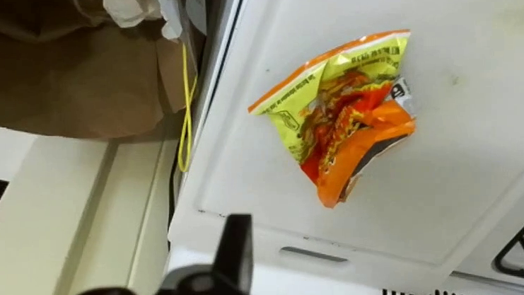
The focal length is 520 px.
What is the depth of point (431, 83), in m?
0.382
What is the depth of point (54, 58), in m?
0.643
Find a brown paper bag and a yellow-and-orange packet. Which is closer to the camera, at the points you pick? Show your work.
Brown paper bag: pixel (69, 76), depth ≈ 64.3 cm
Yellow-and-orange packet: pixel (336, 107), depth ≈ 38.5 cm
Compare the depths: 38.5 < 64.3
Closer: yellow-and-orange packet
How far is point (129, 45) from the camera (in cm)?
67.2
